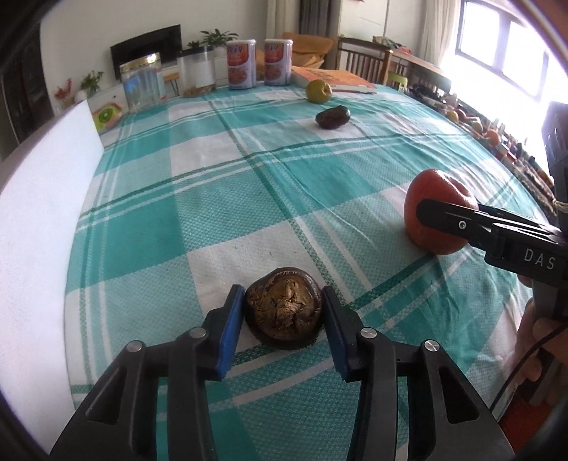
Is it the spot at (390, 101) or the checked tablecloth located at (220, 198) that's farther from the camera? The spot at (390, 101)
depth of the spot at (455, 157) Around 27.5 centimeters
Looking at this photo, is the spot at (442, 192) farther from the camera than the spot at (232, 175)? No
